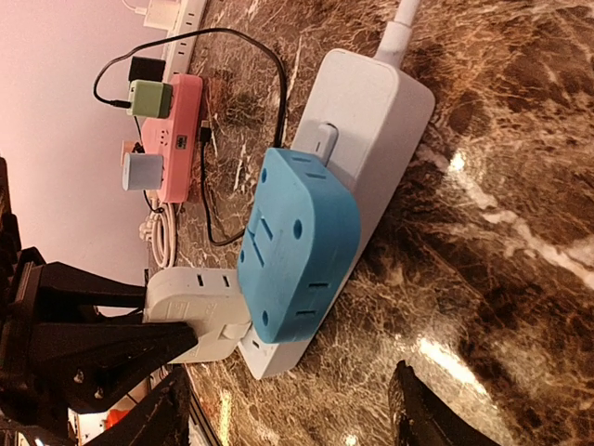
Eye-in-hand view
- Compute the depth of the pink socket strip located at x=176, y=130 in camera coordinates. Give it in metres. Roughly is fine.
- The camera is separated from the pink socket strip located at x=176, y=130 by 0.33 m.
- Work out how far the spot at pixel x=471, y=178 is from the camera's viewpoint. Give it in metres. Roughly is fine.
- The range from the camera to the spot at pixel x=471, y=178 is 0.10 m.
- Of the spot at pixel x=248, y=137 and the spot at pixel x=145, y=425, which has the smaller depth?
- When the spot at pixel x=248, y=137 and the spot at pixel x=145, y=425 are compared by distance to the camera, the closer is the spot at pixel x=145, y=425.
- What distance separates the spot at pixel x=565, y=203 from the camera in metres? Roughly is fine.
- The spot at pixel x=565, y=203 lies at roughly 0.07 m from the camera.
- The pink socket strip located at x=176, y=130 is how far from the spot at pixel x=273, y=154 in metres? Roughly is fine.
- The vector from the spot at pixel x=273, y=154 to the pink socket strip located at x=176, y=130 has a length of 0.26 m.
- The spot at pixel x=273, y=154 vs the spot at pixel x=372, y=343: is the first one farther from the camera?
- No
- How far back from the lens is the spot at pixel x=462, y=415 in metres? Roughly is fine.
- From the viewpoint of this photo, the spot at pixel x=462, y=415 is 0.09 m away.
